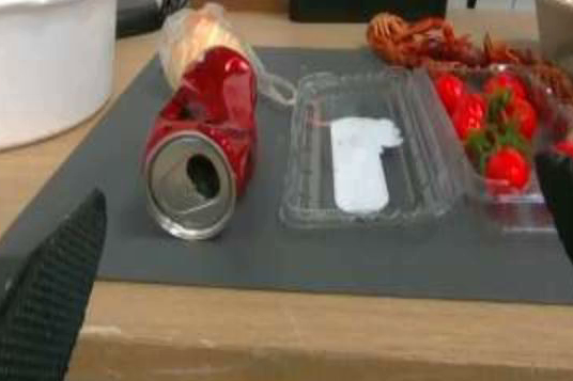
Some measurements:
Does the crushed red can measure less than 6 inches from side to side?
yes

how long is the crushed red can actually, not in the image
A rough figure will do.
around 5 inches

